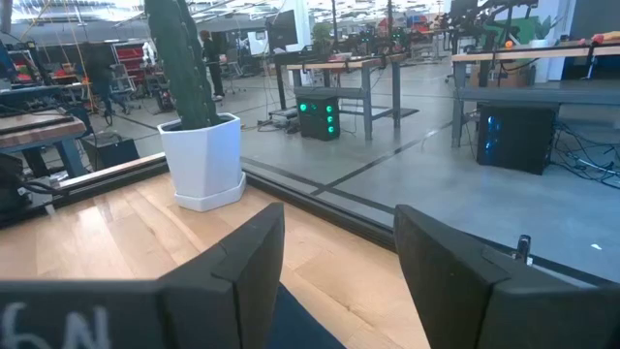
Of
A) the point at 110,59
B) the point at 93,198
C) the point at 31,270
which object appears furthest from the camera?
the point at 110,59

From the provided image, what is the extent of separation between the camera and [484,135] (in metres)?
2.408

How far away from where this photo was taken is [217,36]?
3949 millimetres

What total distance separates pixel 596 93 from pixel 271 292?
2.672 meters

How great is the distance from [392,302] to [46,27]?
4.587 meters

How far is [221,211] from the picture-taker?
1.772ft

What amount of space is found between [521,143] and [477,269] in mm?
2650

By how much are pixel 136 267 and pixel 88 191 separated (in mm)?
364

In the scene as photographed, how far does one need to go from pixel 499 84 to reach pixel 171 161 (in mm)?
2833

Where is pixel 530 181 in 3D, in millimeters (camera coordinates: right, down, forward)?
(1525, 54, 2141)

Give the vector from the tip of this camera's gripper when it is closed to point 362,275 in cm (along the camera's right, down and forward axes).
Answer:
(5.0, 9.5, 24.2)

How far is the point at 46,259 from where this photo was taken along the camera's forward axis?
18.02 inches

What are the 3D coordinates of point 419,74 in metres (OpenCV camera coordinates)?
(1.506, -1.345, 4.233)

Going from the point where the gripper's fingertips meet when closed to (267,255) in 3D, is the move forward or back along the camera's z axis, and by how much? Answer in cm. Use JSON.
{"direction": "back", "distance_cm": 2.6}

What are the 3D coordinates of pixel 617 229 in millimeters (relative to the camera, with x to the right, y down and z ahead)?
(1577, 283, 1591)

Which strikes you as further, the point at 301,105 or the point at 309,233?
the point at 301,105

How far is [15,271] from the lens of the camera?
0.436 meters

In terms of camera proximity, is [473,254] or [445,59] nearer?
[473,254]

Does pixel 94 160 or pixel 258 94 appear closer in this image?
pixel 94 160

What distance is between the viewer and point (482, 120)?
238.5cm

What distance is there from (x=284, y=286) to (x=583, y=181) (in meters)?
2.530

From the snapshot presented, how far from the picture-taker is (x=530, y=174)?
2.249 m

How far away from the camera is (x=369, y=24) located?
11.528 feet

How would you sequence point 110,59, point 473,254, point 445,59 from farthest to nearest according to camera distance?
point 445,59, point 110,59, point 473,254

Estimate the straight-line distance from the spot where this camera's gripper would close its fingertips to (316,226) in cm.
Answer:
36.0

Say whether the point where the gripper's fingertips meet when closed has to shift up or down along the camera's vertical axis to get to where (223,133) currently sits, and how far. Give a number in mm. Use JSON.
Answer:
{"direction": "up", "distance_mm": 84}

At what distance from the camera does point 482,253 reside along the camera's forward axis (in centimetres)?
7.2
